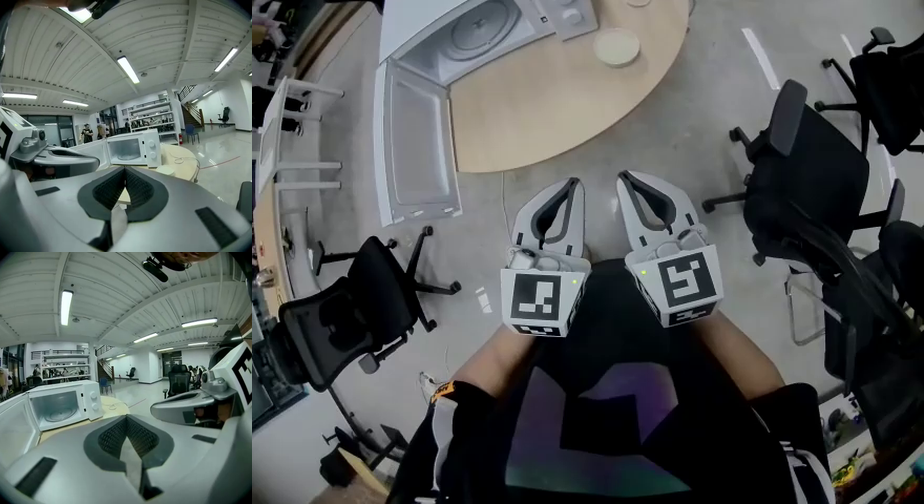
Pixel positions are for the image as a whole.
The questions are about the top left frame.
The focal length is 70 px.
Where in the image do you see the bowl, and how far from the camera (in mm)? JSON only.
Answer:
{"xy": [165, 169], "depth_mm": 355}

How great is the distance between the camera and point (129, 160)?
0.582 metres

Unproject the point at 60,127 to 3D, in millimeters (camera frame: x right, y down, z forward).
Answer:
(-3785, 28, 3512)

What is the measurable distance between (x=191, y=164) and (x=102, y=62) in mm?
2591

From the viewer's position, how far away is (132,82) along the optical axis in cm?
273.7

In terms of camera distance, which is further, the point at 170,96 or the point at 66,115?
the point at 66,115

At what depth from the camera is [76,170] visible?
8.7cm

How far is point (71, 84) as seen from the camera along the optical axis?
2073 millimetres

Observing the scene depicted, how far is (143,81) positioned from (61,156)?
11.566 ft

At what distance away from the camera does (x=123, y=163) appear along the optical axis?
0.583 m

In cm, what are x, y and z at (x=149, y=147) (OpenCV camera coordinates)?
(15.6, 13.9, 46.2)

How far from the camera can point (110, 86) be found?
2.931 metres

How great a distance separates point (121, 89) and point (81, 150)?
346.0 centimetres

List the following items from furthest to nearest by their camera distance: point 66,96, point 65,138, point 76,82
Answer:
point 65,138 → point 66,96 → point 76,82

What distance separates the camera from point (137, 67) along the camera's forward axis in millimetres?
2086

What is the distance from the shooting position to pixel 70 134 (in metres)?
4.033

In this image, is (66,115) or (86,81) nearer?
(86,81)

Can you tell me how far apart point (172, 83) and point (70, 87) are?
4455 millimetres
